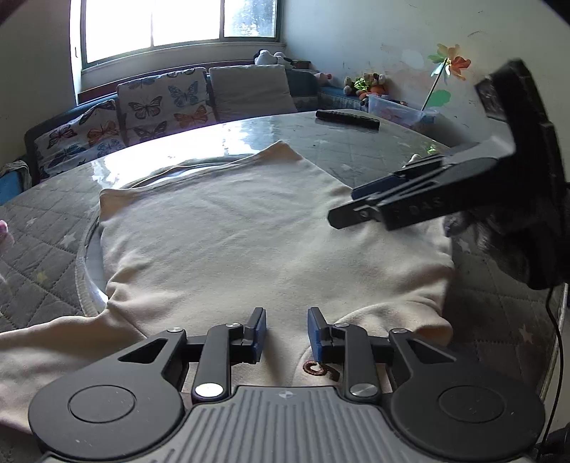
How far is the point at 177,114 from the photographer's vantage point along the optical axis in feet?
4.62

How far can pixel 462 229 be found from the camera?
185 millimetres

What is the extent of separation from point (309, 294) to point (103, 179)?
37.4 cm

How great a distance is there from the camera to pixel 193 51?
6.083ft

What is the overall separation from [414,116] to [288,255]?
1.55 meters

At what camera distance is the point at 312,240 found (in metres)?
0.24

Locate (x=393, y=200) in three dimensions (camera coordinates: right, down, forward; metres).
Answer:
(0.067, -0.031, 0.156)

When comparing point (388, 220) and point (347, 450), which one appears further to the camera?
point (388, 220)

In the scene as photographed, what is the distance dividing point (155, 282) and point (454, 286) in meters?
0.26

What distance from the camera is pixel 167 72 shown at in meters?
1.71

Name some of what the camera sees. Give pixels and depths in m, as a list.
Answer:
- cream sweatshirt [249, 232]: 0.249 m
- black remote [347, 119]: 0.589 m
- round table [374, 153]: 0.432 m

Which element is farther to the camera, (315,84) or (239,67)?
(315,84)

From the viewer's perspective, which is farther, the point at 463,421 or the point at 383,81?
the point at 383,81

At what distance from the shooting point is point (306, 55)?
211.4 centimetres

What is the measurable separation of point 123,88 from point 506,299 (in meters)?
1.91

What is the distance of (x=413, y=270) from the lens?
0.20 metres

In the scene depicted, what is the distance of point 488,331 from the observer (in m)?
0.17

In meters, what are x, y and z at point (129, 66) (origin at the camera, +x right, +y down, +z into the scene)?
(-1.388, -1.620, 1.588)
